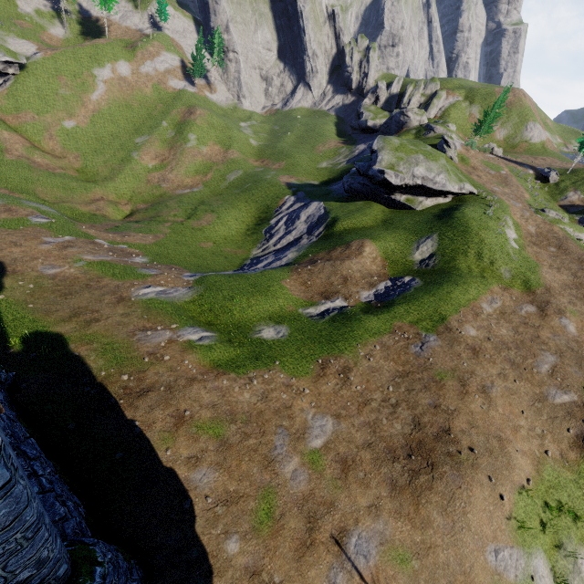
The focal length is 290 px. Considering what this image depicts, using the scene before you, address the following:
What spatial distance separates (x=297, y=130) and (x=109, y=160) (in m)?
39.3

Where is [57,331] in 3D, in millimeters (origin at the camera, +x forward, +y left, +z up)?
(17797, 14265, -2419)

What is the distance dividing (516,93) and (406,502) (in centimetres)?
7953

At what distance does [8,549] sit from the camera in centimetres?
516

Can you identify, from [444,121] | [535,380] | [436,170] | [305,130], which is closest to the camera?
[535,380]

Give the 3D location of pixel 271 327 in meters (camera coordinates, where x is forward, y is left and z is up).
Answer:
(22.16, 1.56, -2.67)

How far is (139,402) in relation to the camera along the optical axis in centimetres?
1442

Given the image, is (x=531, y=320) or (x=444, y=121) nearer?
(x=531, y=320)

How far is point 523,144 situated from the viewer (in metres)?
57.6

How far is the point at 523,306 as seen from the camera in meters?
24.0

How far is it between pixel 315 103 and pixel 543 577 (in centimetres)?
8482

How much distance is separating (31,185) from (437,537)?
185 ft

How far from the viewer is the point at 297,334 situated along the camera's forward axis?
70.0ft

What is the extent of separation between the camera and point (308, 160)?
5856cm

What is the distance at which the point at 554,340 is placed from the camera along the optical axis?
69.4 ft

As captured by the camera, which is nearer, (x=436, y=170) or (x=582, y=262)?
(x=582, y=262)

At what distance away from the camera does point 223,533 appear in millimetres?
11125

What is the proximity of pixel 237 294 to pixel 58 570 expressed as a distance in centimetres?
1890

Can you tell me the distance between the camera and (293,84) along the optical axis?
245ft

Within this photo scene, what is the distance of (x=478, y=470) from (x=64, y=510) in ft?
55.2

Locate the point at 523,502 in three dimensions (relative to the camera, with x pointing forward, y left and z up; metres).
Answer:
(13.91, -11.02, -10.02)

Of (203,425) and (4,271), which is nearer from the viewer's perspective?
(203,425)

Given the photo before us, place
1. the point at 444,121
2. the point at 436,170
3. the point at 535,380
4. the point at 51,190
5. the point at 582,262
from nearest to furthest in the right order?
1. the point at 535,380
2. the point at 582,262
3. the point at 436,170
4. the point at 51,190
5. the point at 444,121
